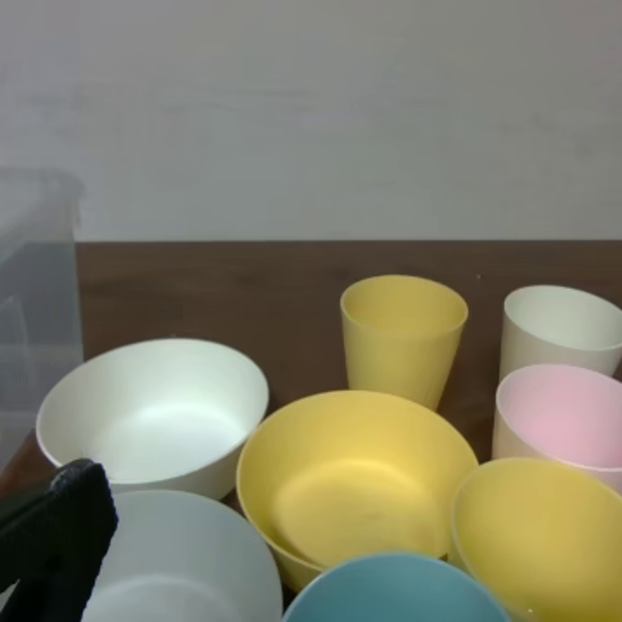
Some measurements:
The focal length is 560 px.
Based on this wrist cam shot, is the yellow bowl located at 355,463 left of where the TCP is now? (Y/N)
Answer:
Y
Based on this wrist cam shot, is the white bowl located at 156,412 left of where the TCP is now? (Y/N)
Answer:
Y
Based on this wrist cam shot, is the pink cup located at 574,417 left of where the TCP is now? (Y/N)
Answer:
N
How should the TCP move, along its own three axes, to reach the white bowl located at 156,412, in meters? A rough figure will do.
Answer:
0.14 meters left, 0.14 meters down, 0.22 meters forward
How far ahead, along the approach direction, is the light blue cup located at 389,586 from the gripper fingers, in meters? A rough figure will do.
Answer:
0.06 meters
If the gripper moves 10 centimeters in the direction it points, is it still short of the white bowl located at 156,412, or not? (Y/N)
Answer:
Y
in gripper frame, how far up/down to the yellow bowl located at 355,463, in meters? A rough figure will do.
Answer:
0.15 meters down
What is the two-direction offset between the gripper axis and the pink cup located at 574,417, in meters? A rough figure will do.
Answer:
0.11 meters right, 0.11 meters down
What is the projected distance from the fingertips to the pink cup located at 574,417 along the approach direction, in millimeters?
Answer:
184 millimeters
